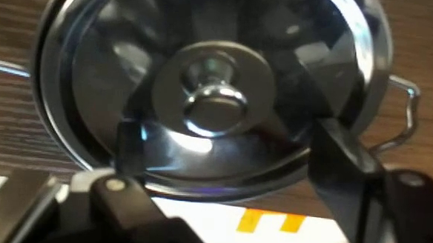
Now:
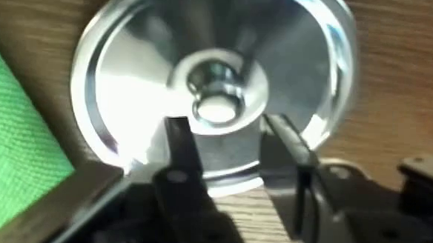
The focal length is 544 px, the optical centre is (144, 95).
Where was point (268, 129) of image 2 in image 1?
moved
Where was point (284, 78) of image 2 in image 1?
moved
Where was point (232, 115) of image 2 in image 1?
moved
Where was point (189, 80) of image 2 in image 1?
moved
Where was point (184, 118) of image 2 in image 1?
moved
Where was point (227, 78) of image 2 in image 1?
moved
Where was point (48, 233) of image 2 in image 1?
on the gripper
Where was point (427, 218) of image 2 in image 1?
on the gripper
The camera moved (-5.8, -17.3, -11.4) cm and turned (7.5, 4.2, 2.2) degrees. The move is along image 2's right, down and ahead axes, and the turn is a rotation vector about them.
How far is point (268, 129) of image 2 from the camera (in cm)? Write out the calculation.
In image 1: it moved, so can't triangulate
Depth: about 16.8 cm
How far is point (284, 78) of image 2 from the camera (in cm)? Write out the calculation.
In image 1: it moved, so can't triangulate
Depth: about 16.8 cm
